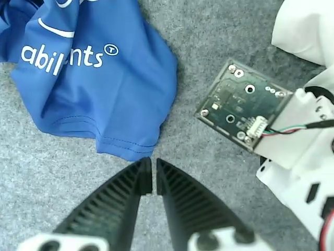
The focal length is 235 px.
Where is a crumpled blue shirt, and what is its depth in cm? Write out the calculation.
Pixel: (100, 78)
Edges: (14, 80), (176, 80)
Span in pixels = 176 − 14 = 162 px
Actual span ≈ 13.8 cm
Depth = focal length × actual span / span in pixels = 235 × 13.8 / 162 = 20.0 cm
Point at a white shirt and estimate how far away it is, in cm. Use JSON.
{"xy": [308, 25], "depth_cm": 18.4}
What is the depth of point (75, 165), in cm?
25.2
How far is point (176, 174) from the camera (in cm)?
11.5
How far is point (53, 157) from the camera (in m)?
0.252
